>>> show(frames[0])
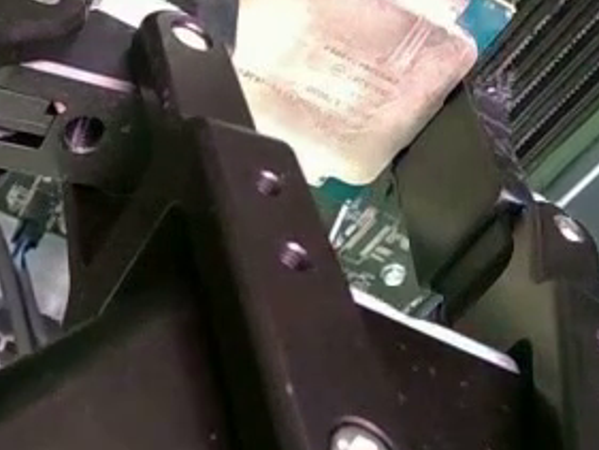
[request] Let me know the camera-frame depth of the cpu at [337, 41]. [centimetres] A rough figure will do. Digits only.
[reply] 14
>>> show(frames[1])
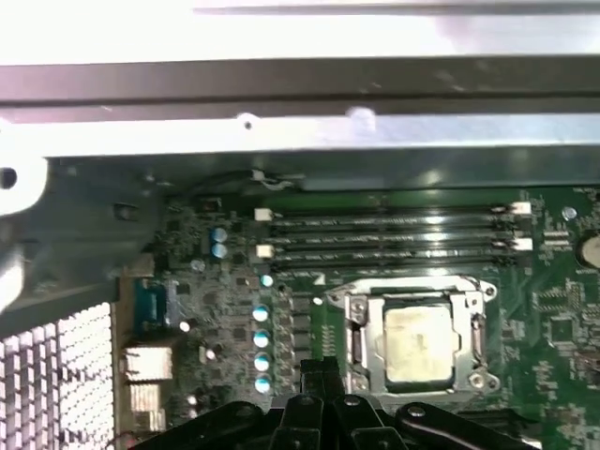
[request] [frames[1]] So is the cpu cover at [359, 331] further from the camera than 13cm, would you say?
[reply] yes
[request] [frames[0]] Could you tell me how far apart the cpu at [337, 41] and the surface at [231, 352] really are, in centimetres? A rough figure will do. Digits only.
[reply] 8
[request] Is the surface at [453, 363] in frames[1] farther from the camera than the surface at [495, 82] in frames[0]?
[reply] yes
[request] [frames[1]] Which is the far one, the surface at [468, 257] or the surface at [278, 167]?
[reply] surface at [468, 257]
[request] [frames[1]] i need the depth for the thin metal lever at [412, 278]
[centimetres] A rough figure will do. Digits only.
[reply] 22
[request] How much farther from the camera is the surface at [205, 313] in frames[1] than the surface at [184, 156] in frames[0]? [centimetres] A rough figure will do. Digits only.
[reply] 13
